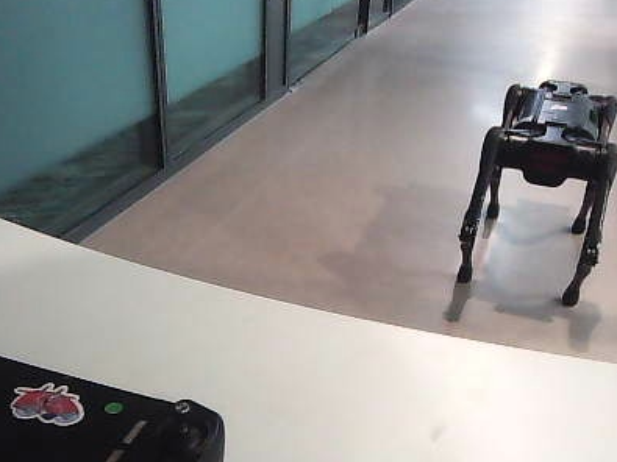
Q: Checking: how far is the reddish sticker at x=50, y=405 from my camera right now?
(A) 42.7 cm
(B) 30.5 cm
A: A
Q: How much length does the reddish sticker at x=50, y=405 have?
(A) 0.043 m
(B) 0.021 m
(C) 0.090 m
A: A
